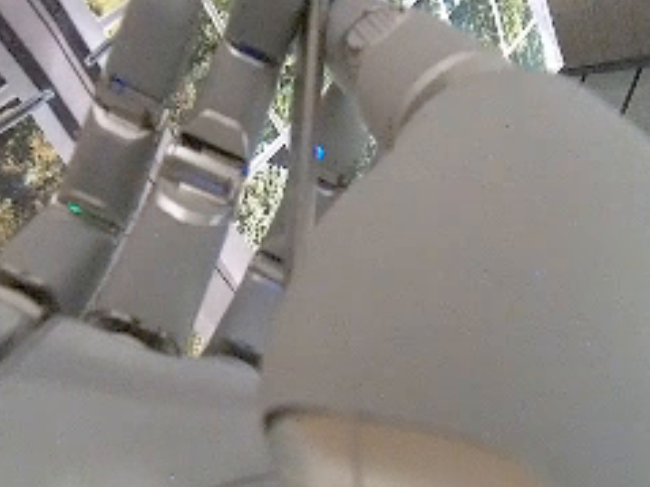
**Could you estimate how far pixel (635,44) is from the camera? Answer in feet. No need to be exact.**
Roughly 7 ft.

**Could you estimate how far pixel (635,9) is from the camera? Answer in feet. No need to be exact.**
Roughly 7 ft.

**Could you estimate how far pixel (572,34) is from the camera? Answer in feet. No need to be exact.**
Roughly 7 ft.

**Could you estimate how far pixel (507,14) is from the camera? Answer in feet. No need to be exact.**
Roughly 3 ft.

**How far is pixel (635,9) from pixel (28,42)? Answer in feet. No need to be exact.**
Roughly 7 ft.

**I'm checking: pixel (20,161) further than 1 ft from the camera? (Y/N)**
Y.

